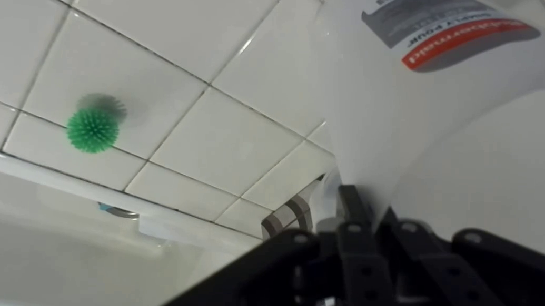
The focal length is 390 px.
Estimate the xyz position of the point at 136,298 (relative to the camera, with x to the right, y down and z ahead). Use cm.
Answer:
(-24.9, 26.8, 71.6)

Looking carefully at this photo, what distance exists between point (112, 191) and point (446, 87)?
1.154 feet

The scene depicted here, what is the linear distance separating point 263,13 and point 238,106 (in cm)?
8.8

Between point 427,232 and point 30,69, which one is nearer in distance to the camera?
point 427,232

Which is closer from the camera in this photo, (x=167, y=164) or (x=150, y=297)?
(x=167, y=164)

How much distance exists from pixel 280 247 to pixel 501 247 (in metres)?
0.07

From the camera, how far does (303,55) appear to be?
0.32 metres

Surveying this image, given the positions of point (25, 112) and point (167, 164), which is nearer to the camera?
point (25, 112)

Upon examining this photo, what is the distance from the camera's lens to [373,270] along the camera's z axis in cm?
9.6

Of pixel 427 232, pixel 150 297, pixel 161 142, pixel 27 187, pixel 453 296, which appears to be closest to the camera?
pixel 453 296

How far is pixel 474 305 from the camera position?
3.21 inches

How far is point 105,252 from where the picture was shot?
2.402 feet

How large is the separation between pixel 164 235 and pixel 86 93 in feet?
0.61

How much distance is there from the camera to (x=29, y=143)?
0.35m

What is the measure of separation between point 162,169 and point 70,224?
1.345 feet

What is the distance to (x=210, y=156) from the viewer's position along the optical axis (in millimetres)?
387

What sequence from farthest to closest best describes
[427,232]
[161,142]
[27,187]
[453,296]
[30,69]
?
1. [27,187]
2. [161,142]
3. [30,69]
4. [427,232]
5. [453,296]

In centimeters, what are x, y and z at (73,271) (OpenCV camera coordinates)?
(-33.9, 20.3, 67.3)

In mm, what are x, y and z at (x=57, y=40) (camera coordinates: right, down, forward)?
(-154, -81, 289)

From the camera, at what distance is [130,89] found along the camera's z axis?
1.061 ft

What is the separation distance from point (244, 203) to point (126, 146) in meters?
0.14

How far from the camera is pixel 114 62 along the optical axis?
305 mm

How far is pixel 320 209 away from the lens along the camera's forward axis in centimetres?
38.2
